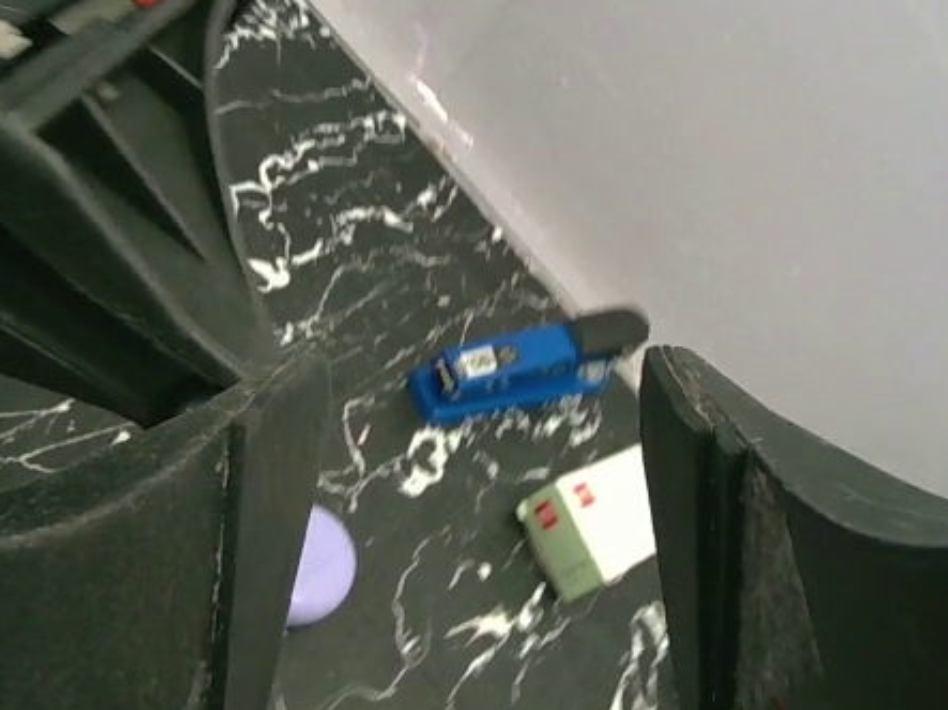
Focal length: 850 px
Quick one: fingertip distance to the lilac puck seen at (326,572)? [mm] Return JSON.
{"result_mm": 241}
